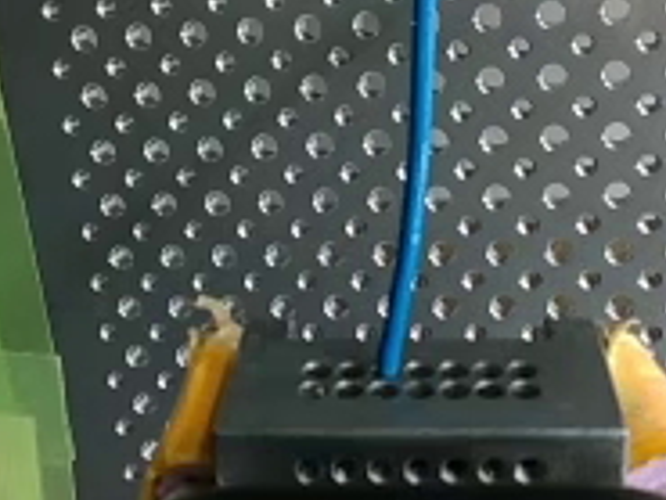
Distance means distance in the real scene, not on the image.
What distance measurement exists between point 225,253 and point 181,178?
1.22 inches

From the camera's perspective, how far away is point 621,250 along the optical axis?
358 mm

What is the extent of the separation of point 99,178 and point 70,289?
0.047 meters

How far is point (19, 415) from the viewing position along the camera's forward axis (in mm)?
439

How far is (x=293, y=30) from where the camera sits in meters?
0.359

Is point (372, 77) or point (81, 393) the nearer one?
point (372, 77)

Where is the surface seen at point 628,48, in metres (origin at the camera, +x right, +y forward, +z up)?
(0.093, 0.335, 0.063)

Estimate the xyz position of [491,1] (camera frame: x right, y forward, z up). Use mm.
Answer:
(50, 340, 79)

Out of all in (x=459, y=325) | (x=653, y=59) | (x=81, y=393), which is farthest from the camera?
(x=81, y=393)

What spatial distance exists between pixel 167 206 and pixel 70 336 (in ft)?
0.224

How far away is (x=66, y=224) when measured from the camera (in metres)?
0.405

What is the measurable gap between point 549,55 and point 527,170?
0.128 feet

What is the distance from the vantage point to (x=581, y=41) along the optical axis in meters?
0.337

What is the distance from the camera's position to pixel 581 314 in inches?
14.55

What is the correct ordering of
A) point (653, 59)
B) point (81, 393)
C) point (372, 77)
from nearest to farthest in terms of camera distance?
point (653, 59)
point (372, 77)
point (81, 393)

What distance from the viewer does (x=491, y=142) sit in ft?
1.166

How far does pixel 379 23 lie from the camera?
13.83 inches

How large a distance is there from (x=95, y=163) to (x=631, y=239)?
0.623 feet

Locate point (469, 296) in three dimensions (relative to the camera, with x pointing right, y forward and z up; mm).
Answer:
(48, 376, -16)

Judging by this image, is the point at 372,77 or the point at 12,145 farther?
the point at 12,145

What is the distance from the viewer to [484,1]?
0.341 meters

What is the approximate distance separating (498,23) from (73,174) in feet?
0.532

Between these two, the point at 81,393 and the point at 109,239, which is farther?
the point at 81,393
